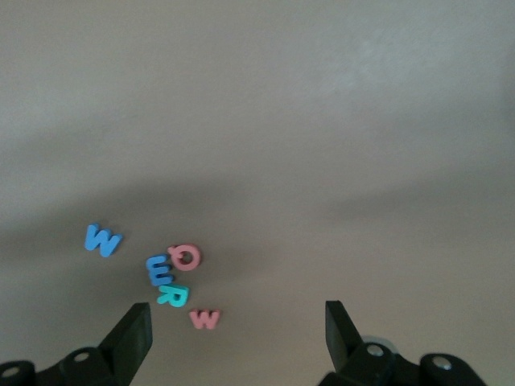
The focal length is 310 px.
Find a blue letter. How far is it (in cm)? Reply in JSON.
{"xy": [95, 237], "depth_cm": 35.8}
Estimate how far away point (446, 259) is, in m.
0.370
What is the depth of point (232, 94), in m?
0.334
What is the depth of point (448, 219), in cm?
36.0
